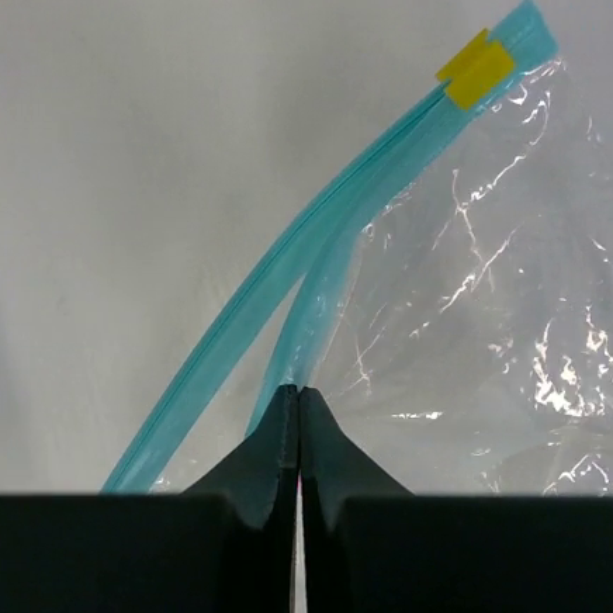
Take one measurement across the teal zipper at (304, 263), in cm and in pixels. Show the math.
Real span: about 25.1 cm
Endpoints: (111, 472), (538, 13)
Apparent span = sqrt((538 - 111)^2 + (472 - 13)^2) = 627 px
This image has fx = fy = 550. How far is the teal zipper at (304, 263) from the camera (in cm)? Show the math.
Distance = focal length * real span / apparent span = 550 * 25.1 / 627 = 22.0 cm
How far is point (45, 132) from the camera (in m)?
0.225
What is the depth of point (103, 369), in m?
0.242
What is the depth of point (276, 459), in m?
0.095
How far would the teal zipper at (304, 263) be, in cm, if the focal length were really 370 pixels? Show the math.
Distance = focal length * real span / apparent span = 370 * 25.1 / 627 = 14.8 cm
